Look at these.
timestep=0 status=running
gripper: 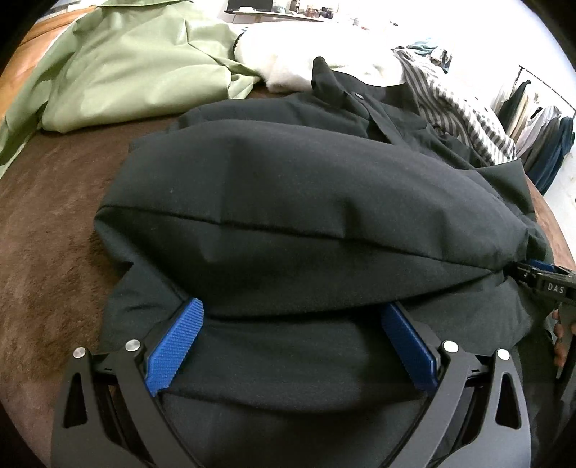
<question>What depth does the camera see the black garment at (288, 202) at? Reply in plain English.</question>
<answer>Depth: 0.094 meters.</answer>
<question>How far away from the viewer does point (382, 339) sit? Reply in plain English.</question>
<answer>Approximately 0.098 meters.</answer>
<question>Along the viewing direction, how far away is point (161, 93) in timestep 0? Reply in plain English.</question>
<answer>Estimated at 0.217 meters.</answer>
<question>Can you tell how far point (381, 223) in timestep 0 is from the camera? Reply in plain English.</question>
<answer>Approximately 0.091 meters.</answer>
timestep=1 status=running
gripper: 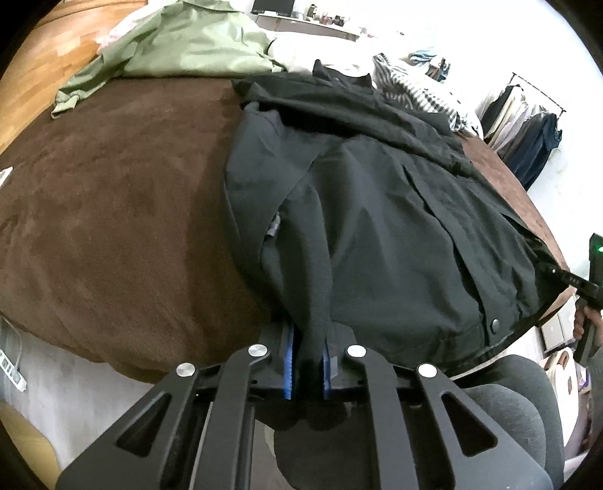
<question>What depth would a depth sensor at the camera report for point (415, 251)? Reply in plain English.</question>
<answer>The camera is 0.198 meters from point (415, 251).</answer>
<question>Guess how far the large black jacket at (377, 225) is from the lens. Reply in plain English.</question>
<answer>I'd say 0.196 meters.</answer>
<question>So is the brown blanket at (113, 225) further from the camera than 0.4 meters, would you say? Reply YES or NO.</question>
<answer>NO</answer>
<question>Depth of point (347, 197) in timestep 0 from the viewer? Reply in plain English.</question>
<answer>That's 0.093 meters.</answer>
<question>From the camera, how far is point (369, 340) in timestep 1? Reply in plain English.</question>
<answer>Depth: 0.135 meters.</answer>
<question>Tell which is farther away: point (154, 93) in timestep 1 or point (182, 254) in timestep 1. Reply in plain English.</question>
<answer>Point (154, 93) in timestep 1.</answer>
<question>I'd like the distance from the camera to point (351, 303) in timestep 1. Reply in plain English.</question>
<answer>It's 0.148 meters away.</answer>
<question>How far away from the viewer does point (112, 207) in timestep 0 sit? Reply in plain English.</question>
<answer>It's about 0.092 meters away.</answer>
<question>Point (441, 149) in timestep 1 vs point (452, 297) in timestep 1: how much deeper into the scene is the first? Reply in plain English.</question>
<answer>It's 0.213 meters deeper.</answer>
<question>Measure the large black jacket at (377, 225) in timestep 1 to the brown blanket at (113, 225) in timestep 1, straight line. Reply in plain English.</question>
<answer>Just about 0.237 meters.</answer>
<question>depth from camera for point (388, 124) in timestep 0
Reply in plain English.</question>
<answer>Around 0.241 meters.</answer>
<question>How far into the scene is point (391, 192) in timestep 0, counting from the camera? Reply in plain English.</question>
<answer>It's about 0.095 meters away.</answer>
